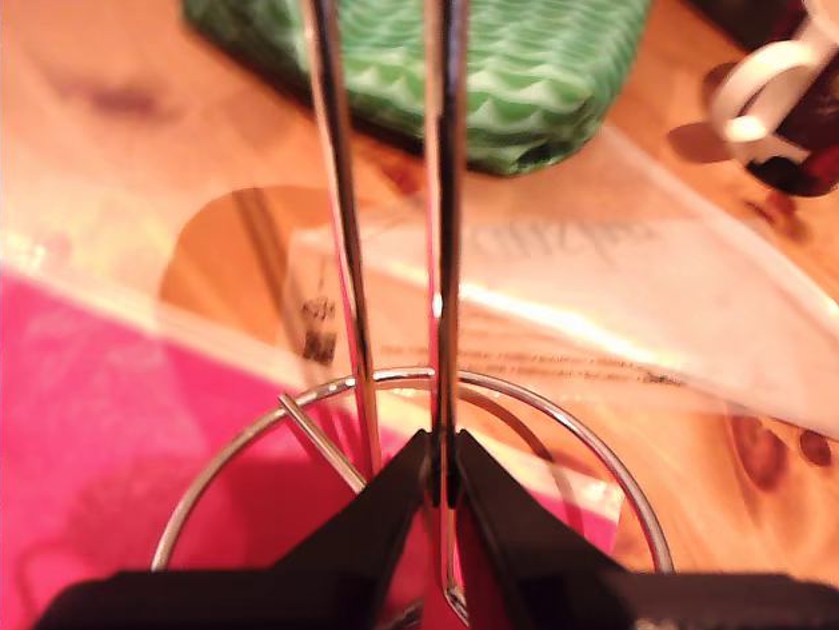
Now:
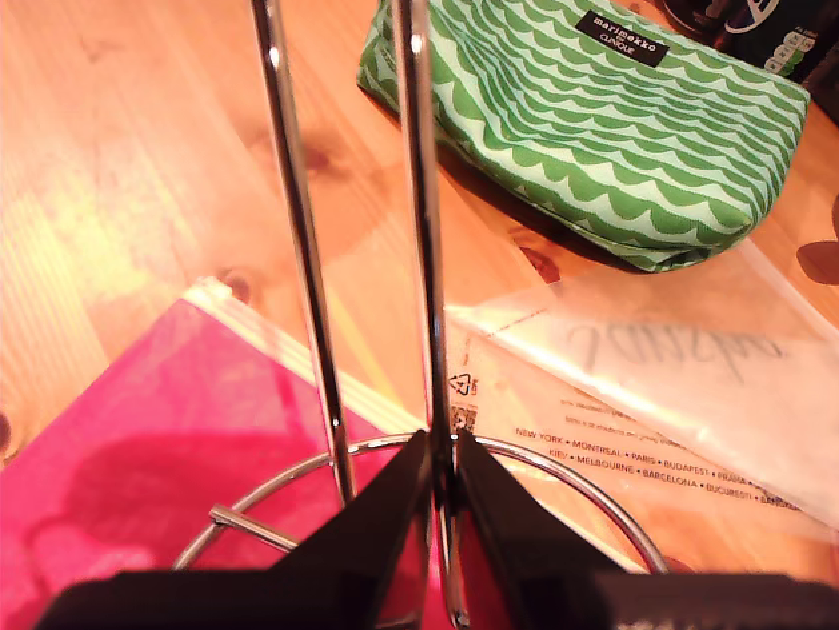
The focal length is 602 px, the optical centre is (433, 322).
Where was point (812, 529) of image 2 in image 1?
[701, 402]
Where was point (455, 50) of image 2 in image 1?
out of view
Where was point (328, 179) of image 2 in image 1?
[154, 119]
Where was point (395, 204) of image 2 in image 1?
[232, 138]
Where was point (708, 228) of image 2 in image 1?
[547, 111]
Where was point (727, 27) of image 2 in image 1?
out of view
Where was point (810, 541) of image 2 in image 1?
[700, 414]
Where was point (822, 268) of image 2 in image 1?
[693, 149]
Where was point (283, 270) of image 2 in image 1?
[108, 219]
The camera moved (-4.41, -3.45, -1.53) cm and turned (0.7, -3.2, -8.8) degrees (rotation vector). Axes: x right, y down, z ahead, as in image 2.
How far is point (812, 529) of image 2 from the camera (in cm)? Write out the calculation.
Same point in image 1: (701, 402)
Lens distortion: small
Without the rotation = (701, 402) rotated by (-0.7, 3.2, 8.8) degrees = (726, 456)
Parallax in x = 726 − 812 = -86 px
Pixels from centre = 726 − 433 = 293 px
Depth = (focal length × move right − pixels from centre × move ahead) / parallax = (602 × (-4.41) − 293 × (-1.53)) / (-86) = (-2654.82 − (-448.29)) / (-86) = -2206.53 / (-86) = 25.7 cm
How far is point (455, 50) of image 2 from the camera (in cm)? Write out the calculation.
Same point in image 1: out of view, so can't triangulate
Depth by eye ≈ 28.3 cm
